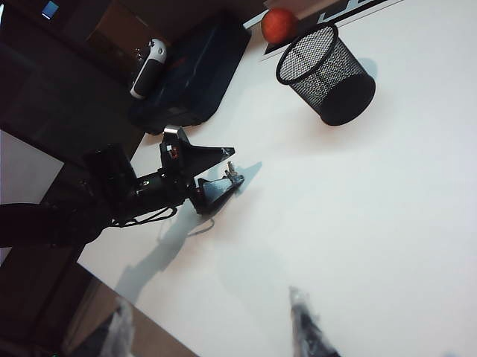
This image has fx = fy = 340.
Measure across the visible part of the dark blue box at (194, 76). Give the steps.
Actual size ≈ 36.7 cm
Opposite edges: (156, 133), (234, 19)
Size in the image = √((234 - 156)² + (133 - 19)²) = 138 px
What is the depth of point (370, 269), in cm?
32.6
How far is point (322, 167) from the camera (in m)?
0.440
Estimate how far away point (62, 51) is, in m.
2.803
